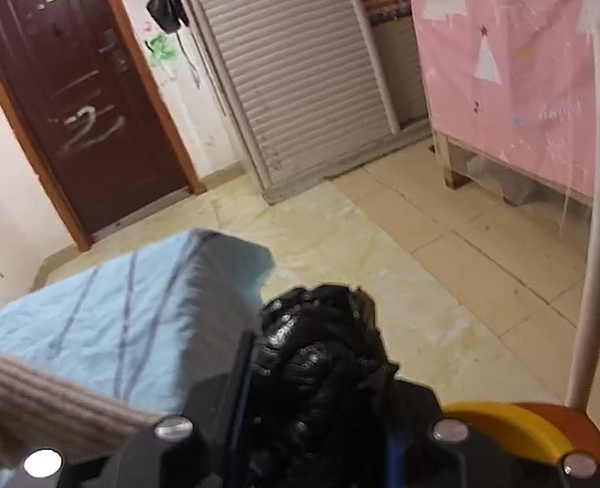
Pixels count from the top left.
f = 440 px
Camera-to-point [85, 199] range? Tell me briefly.
Approximately 8.1 ft.

Is point [175, 438] in front of point [21, 78], as seen from the camera? Reply YES or NO.
YES

If I'm looking through this camera, how far away is point [122, 460]? Tell me briefly.
0.2 ft.

Check whether point [381, 84] lies at a greater depth than point [162, 192]. Reply YES or NO.
NO

